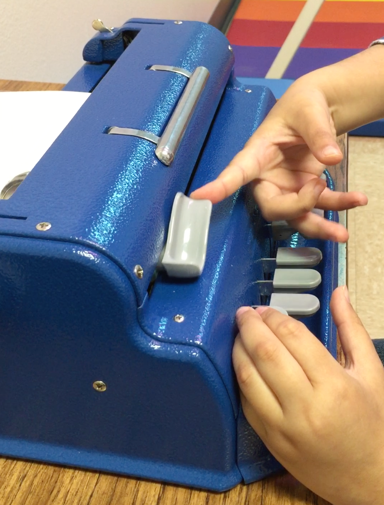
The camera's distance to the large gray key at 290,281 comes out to 48.2 cm.
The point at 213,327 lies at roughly 41.6 cm from the camera.
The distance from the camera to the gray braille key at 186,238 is 43.8 cm.
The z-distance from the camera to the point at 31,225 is 39.3 cm.
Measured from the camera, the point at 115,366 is 41.2 cm away.
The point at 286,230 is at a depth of 53.3 cm.
